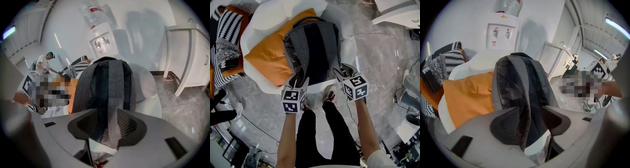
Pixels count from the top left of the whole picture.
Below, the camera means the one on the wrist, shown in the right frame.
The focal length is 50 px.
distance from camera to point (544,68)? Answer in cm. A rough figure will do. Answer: 109
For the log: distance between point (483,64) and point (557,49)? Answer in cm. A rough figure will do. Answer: 107
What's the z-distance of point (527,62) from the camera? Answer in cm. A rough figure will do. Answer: 25
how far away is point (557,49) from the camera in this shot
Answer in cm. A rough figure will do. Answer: 73
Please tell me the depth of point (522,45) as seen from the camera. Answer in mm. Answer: 716
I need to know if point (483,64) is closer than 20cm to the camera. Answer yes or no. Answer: No
